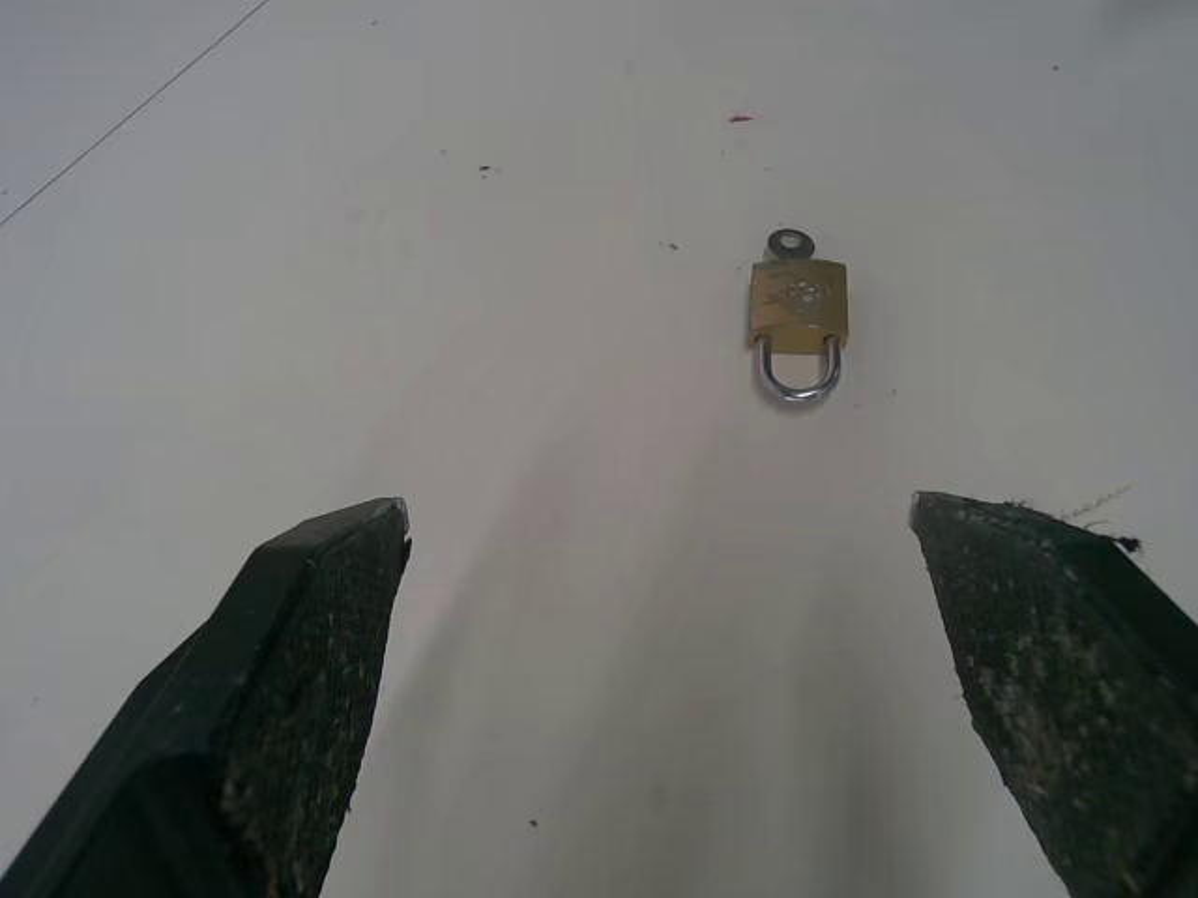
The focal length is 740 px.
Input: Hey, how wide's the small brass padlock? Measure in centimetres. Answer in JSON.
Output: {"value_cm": 2.2}
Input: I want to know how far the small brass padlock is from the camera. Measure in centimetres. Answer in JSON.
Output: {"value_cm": 17.8}
